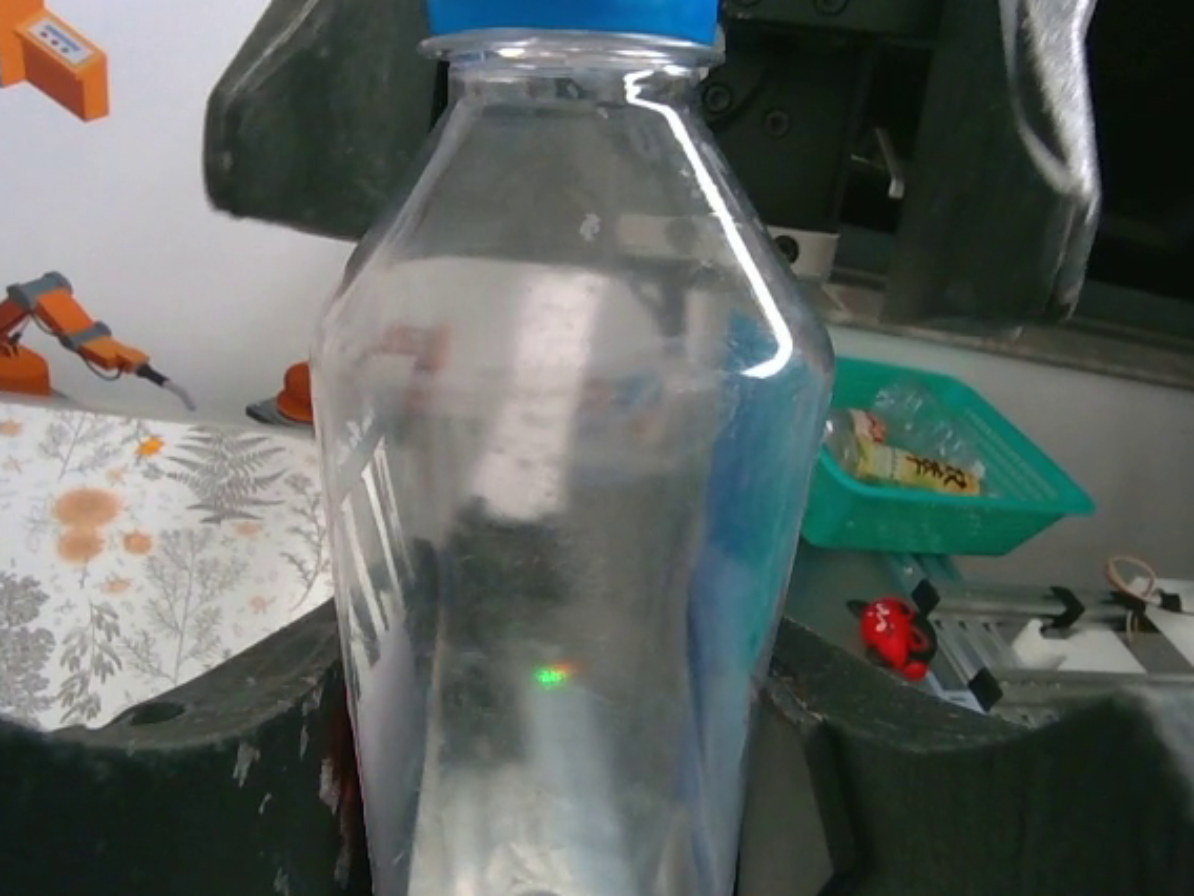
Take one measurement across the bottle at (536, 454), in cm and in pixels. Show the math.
Real span ≈ 5.2 cm
Edges: (322, 454), (816, 454)
Apparent span = 816 - 322 = 494 px
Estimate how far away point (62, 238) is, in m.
0.705
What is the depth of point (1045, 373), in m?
1.049
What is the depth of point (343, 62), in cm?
10.8
